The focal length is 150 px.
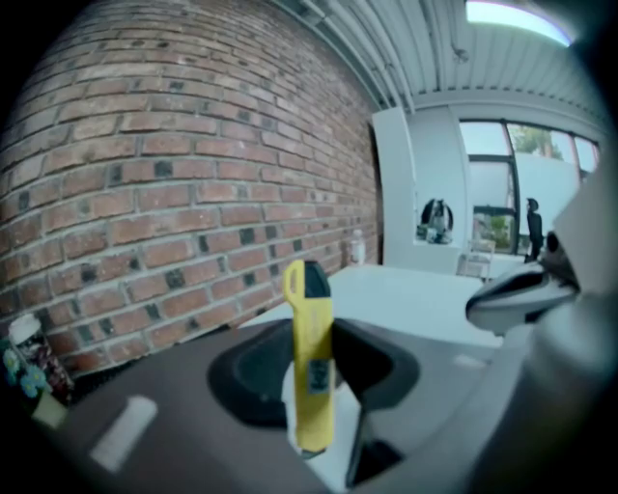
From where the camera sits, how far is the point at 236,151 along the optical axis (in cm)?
31.1

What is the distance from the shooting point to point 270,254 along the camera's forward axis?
423 mm

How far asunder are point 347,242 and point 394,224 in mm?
576

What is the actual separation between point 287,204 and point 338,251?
368 mm

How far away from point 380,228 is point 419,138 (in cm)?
170.9

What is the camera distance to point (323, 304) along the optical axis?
0.099 m

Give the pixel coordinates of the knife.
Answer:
[312, 357]

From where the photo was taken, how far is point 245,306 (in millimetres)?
368

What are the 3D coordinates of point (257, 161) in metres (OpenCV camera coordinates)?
(-0.146, -0.243, 0.361)

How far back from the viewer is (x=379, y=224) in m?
1.207

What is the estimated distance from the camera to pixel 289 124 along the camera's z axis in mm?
422

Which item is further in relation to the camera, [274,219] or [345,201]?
[345,201]

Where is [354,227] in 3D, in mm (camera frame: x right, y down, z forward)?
(269, -123, 834)

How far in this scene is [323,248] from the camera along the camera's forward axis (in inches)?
24.13

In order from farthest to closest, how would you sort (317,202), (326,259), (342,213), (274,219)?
(342,213) → (326,259) → (317,202) → (274,219)

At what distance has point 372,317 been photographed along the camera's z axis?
0.337 metres

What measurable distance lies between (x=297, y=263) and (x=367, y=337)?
0.065 m

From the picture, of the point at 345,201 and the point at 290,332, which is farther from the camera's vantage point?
the point at 345,201
